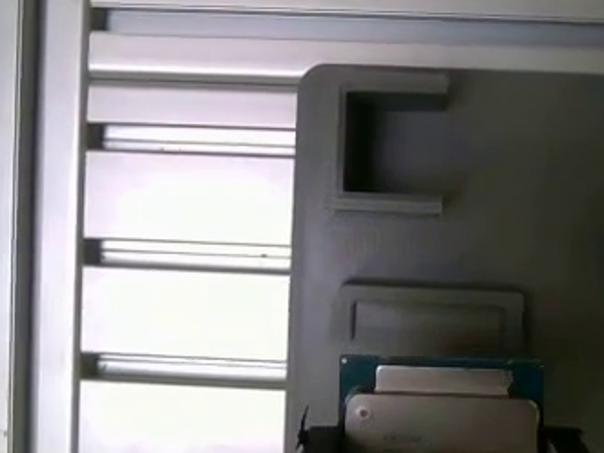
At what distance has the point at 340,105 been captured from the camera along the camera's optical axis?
0.200 metres

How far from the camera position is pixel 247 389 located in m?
0.251

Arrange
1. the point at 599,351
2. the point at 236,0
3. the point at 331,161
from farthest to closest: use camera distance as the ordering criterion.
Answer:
the point at 236,0, the point at 599,351, the point at 331,161

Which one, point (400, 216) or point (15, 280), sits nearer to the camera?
point (400, 216)

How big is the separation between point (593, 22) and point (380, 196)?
102mm

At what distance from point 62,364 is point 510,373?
0.165 m

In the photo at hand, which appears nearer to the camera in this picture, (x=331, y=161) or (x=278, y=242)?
(x=331, y=161)

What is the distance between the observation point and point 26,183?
26.2 centimetres

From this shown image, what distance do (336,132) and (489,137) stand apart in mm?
60

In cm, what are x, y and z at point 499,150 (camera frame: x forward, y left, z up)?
(23.0, -6.4, 2.5)

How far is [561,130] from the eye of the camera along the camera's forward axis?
0.746 feet

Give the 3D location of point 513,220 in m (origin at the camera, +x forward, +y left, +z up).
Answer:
(0.230, -0.069, 0.002)

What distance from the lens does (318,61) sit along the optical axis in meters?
0.244

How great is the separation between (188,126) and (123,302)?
6.4cm

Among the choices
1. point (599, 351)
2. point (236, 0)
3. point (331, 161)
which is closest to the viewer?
point (331, 161)

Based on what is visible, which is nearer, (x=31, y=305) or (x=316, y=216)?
(x=316, y=216)

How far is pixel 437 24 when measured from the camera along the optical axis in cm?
23.9

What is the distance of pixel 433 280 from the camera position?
0.233 m

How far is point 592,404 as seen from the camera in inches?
8.96

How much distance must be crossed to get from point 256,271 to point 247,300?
0.011 meters

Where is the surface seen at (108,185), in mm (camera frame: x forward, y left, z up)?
(256, 65, 14)

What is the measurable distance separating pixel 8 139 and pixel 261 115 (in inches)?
3.43

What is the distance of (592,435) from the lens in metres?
0.228
